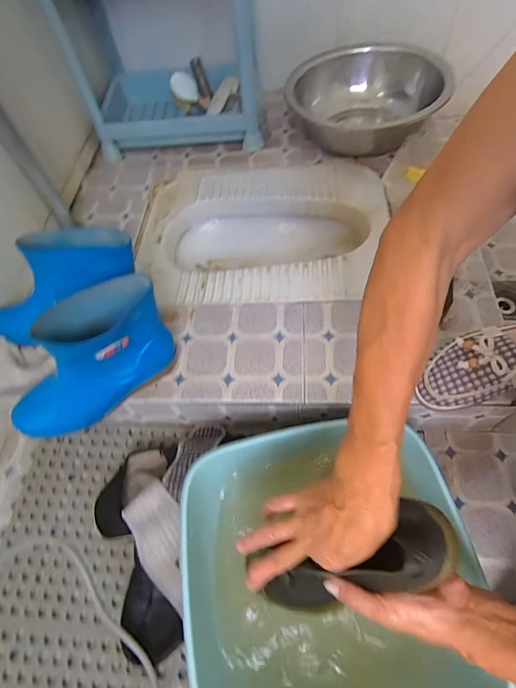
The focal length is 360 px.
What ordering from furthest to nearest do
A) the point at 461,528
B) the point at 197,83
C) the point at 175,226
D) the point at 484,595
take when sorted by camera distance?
the point at 197,83, the point at 175,226, the point at 461,528, the point at 484,595

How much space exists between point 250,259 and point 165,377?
403 mm

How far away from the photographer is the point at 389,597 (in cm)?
30.6

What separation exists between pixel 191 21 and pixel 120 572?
107.4 centimetres

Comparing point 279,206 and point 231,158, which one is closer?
point 279,206

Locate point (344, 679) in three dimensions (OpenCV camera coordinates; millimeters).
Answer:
(95, 367, 366)

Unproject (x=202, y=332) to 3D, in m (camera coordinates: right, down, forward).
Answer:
(-0.091, -0.018, 0.597)

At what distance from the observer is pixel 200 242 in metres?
0.826

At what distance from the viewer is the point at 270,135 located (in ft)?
2.869

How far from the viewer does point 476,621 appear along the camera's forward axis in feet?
0.932

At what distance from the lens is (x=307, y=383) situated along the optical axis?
51.7 cm

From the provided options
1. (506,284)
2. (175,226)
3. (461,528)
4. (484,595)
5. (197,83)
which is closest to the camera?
(484,595)

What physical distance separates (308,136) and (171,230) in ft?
1.328

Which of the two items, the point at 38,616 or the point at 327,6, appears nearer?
the point at 38,616

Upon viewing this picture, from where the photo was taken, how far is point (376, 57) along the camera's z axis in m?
0.838

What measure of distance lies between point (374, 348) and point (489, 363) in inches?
9.47

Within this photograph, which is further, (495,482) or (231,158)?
(231,158)

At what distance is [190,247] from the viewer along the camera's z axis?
0.826 m

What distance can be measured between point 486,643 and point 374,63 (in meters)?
1.042

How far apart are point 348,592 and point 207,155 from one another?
35.58 inches

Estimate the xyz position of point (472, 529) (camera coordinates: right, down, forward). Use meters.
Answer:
(0.309, 0.267, 0.492)

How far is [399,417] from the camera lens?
0.945 ft

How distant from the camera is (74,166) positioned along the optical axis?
886 millimetres
